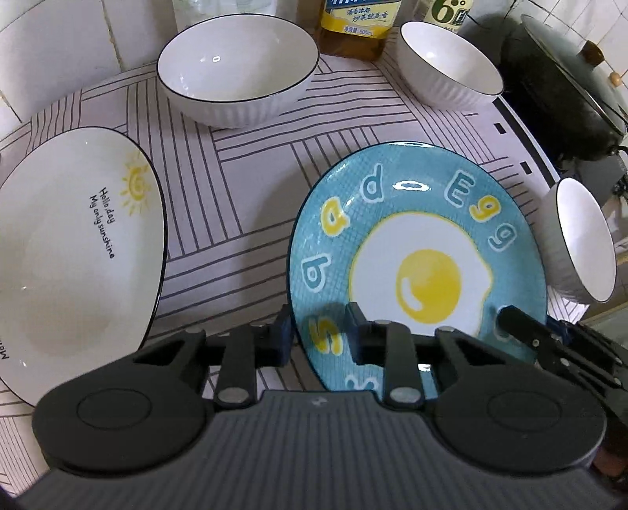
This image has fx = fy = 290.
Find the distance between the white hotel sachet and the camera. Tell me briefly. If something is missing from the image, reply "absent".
absent

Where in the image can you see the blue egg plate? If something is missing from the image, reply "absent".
[416, 251]

